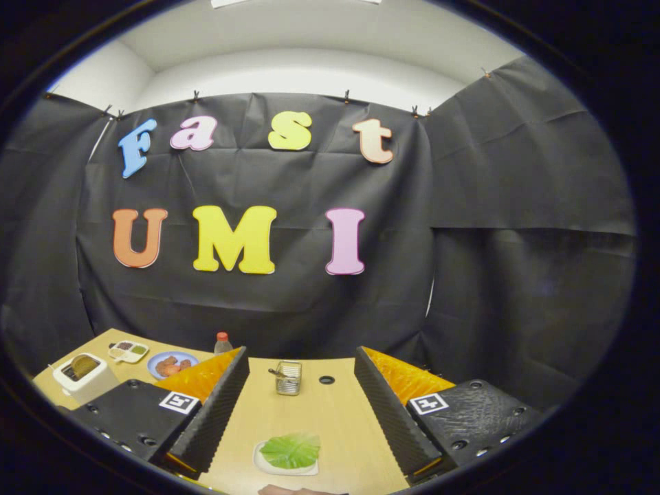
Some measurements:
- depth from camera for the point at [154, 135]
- 693 mm
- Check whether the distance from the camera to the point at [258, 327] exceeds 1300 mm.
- No
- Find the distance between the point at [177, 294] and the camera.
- 786 mm
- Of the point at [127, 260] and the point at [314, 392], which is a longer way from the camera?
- The point at [127, 260]
